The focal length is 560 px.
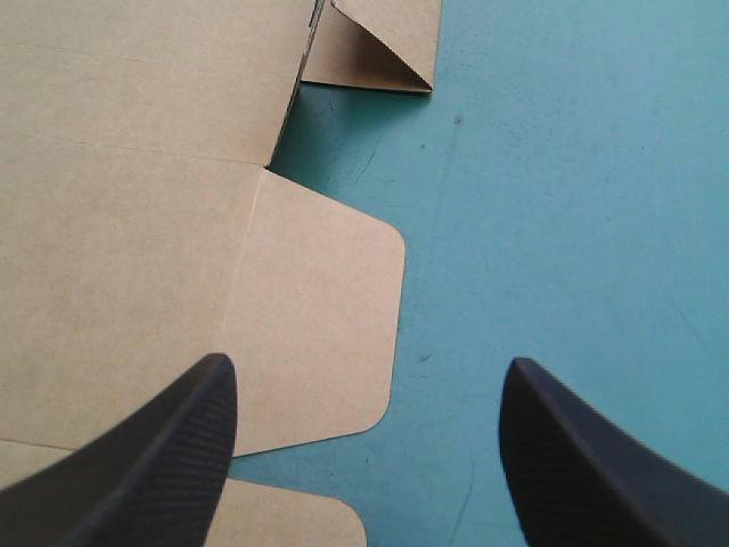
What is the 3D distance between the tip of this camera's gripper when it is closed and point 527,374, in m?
0.034

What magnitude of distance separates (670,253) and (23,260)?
0.399 metres

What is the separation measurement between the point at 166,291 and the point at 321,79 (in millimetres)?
200

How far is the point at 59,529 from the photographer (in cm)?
6.0

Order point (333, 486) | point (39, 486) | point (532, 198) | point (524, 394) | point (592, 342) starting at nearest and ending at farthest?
1. point (39, 486)
2. point (524, 394)
3. point (333, 486)
4. point (592, 342)
5. point (532, 198)

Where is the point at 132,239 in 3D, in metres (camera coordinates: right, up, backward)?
(-0.143, 0.005, -0.351)

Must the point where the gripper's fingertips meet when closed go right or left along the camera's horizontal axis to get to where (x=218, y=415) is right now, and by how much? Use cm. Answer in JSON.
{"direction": "left", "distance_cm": 2.9}

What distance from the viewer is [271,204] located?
0.369m

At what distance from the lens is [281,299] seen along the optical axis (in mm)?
335

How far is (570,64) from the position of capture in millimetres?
448

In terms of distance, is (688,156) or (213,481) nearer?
(213,481)

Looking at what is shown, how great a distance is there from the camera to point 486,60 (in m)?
0.448

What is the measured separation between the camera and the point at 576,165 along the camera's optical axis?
0.395 metres

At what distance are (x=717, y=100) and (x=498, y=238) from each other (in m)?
0.221

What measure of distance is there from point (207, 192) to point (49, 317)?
11.8 centimetres

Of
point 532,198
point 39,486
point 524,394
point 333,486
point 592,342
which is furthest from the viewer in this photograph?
point 532,198

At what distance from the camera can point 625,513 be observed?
0.227 ft

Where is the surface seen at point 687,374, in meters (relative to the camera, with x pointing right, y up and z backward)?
(0.183, -0.072, -0.321)

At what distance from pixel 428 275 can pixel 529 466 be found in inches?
9.66

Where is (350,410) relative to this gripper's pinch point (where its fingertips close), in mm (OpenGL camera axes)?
(-8, -56, -183)

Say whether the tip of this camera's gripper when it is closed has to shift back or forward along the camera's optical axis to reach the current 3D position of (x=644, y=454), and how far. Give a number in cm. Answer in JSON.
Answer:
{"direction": "back", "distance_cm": 3.9}

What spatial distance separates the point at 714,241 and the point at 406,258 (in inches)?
7.87

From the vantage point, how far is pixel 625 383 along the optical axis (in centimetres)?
31.7

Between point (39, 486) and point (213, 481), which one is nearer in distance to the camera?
point (39, 486)

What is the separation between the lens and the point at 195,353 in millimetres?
316

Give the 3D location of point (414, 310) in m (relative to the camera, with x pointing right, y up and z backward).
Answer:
(0.030, -0.038, -0.336)

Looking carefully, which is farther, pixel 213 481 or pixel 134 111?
pixel 134 111
